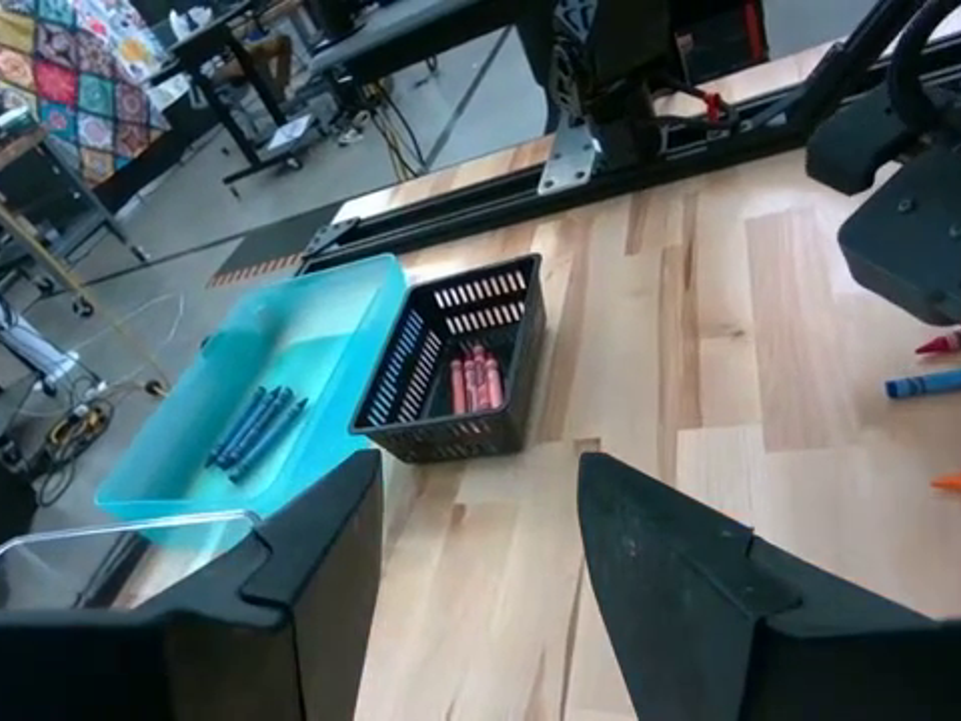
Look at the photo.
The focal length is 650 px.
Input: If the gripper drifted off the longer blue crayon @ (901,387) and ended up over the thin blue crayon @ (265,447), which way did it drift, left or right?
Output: Left.
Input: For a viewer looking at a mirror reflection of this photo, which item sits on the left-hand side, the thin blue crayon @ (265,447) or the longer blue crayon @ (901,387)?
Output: The longer blue crayon.
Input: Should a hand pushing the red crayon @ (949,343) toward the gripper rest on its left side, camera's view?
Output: No.
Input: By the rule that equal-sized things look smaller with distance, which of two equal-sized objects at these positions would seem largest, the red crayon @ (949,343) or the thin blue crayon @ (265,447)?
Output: The red crayon.
